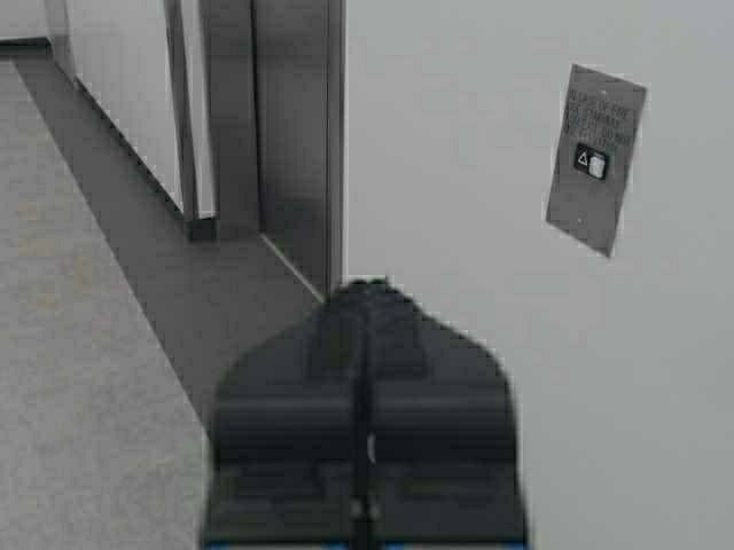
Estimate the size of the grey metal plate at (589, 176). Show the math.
Real size ≈ 19.7 cm
Edges: (576, 238), (610, 76)
Size in the image = √((610 - 576)² + (238 - 76)²) = 166 px
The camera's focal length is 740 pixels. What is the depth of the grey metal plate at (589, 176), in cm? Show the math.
Distance from the camera = focal length · real size / size in the image = 740 · 19.7 / 166 = 87.8 cm
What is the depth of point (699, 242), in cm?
74.4
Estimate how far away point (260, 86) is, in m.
2.385
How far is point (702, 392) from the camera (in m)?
0.777
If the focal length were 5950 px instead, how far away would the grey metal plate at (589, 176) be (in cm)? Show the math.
Distance from the camera = focal length · real size / size in the image = 5950 · 19.7 / 166 = 706.1 cm
